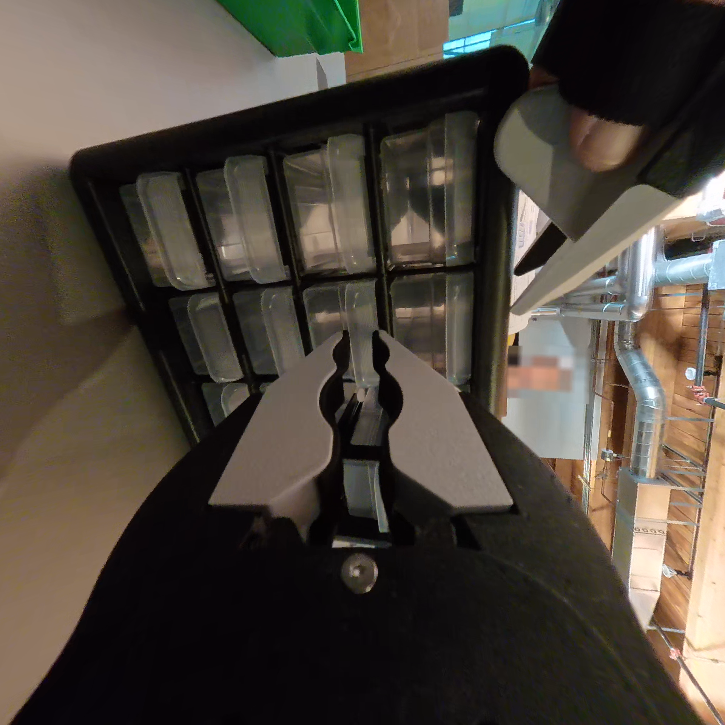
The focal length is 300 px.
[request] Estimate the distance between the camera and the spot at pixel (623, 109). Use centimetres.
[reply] 8.0
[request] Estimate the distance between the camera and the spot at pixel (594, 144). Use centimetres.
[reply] 8.9
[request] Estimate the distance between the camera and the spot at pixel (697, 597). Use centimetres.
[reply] 274.5
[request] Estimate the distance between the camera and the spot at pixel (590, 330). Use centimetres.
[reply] 415.9
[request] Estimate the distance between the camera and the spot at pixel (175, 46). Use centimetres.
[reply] 22.4
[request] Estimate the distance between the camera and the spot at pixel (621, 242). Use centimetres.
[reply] 10.1
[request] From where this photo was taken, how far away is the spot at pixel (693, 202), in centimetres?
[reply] 219.4
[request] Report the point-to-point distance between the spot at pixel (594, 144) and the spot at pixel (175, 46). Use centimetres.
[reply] 29.8
